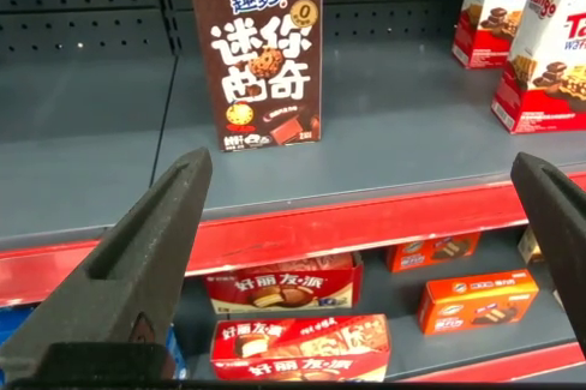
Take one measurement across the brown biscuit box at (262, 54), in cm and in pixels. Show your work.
True size ≈ 7.8 cm
Endpoints: (203, 54), (321, 54)
Size in pixels = 321 - 203 = 118 px
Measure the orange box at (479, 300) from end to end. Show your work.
True size ≈ 15.3 cm
Endpoints: (419, 309), (536, 293)
Size in pixels = sqrt((536 - 419)^2 + (309 - 293)^2) = 118 px
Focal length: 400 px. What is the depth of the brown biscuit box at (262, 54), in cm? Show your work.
Distance = focal length * true size / size in pixels = 400 * 7.8 / 118 = 26.4 cm
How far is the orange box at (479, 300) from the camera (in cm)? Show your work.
Distance = focal length * true size / size in pixels = 400 * 15.3 / 118 = 51.9 cm
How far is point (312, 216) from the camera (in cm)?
25.5
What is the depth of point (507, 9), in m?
0.375
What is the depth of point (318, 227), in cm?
26.1
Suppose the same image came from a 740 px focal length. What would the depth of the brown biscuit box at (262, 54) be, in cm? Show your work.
Distance = focal length * true size / size in pixels = 740 * 7.8 / 118 = 48.9 cm
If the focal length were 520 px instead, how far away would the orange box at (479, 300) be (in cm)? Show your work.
Distance = focal length * true size / size in pixels = 520 * 15.3 / 118 = 67.4 cm
